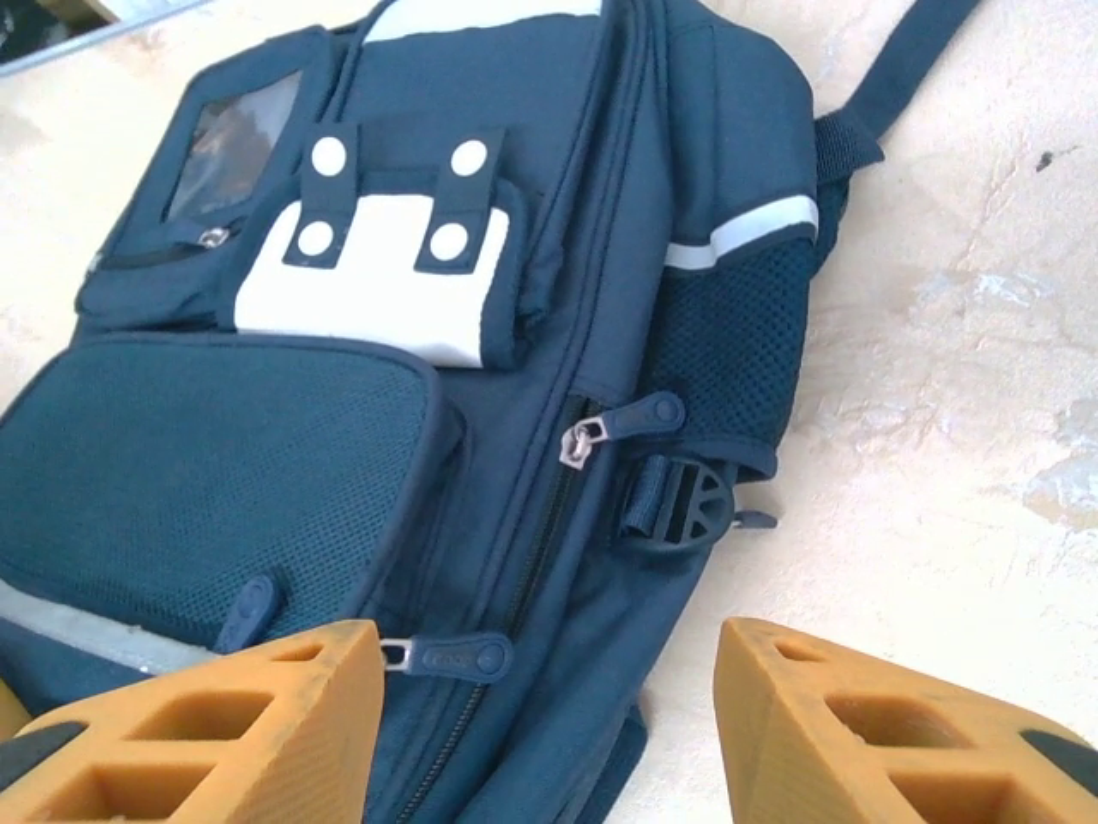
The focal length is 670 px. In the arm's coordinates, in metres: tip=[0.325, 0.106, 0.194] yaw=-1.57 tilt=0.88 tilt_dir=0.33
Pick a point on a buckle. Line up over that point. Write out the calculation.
Buckle: at (690, 507)
Where the gripper would land: (730, 662)
Error right in the image ≈ 0.000 m
Error up in the image ≈ 0.046 m
Image right, in the arm's axes = (cos(yaw), sin(yaw)) = (cos(-1.57), sin(-1.57)) = (0.001, -1.000)
Image up, in the arm's axes = (-sin(yaw), cos(yaw)) = (1.000, 0.001)
Move = error right · image right + error up · image up = 0.000 · (0.001, -1.000) + 0.046 · (1.000, 0.001) = (0.046, 0.000) m
Goal = tip + move = (0.325, 0.106) + (0.046, 0.000) = (0.371, 0.106) m
Length of the move = √(0.046² + 0.000²) = 0.046 m
Lined up before moving (within 0.02 m)? 0.046 ≥ 0.02, so no
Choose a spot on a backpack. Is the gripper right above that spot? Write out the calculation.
Backpack: at (242, 464)
Where the gripper would land: (730, 662)
Error right in the image ≈ -0.134 m
Error up in the image ≈ 0.061 m
Image right, in the arm's axes = (cos(yaw), sin(yaw)) = (cos(-1.57), sin(-1.57)) = (0.001, -1.000)
Image up, in the arm's axes = (-sin(yaw), cos(yaw)) = (1.000, 0.001)
Move = error right · image right + error up · image up = -0.134 · (0.001, -1.000) + 0.061 · (1.000, 0.001) = (0.061, 0.134) m
Goal = tip + move = (0.325, 0.106) + (0.061, 0.134) = (0.386, 0.240) m
Length of the move = √(0.061² + 0.134²) = 0.147 m
Lined up (within 0.02 m)? 0.147 ≥ 0.02, so no
